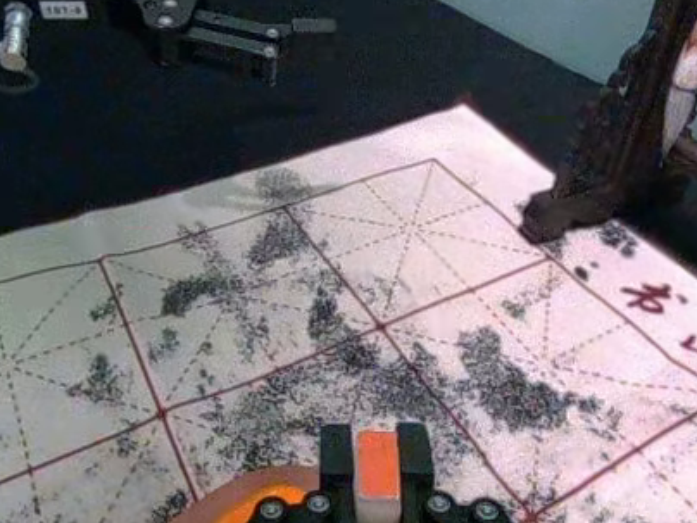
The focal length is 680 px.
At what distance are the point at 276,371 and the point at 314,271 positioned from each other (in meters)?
0.061

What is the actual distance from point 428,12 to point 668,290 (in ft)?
1.118

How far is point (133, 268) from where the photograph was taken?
1.065 ft

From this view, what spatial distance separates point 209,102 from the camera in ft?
1.457

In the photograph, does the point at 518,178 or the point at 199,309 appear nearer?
the point at 199,309

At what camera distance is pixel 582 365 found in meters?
0.284

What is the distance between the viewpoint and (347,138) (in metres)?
0.413

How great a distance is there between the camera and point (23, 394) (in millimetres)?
269

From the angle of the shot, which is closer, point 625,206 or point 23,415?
point 23,415

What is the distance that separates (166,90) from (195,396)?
26.1cm

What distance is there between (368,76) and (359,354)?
25.2 cm

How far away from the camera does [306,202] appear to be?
0.365 m

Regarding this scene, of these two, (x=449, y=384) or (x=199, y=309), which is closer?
(x=449, y=384)

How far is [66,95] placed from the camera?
17.57 inches

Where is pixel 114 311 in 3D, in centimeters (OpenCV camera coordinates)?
(-10.4, 2.2, 30.2)

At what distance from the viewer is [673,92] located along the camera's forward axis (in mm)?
282

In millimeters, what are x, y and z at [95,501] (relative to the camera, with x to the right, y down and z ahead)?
(-87, 83, 237)

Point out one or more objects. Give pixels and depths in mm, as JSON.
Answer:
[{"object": "block", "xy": [378, 465], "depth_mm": 154}]
